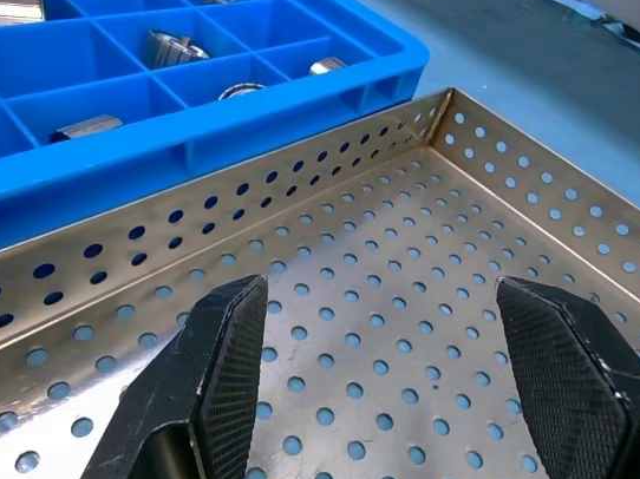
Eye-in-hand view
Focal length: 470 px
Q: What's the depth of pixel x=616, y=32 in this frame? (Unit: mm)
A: ~501 millimetres
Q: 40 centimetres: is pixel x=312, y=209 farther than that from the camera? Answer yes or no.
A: no
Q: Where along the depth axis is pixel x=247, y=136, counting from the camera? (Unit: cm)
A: ~18 centimetres
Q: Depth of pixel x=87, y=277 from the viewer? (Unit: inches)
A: ~6 inches
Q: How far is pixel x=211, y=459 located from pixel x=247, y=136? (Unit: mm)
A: ~133 millimetres
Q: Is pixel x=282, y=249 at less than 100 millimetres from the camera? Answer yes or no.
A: no
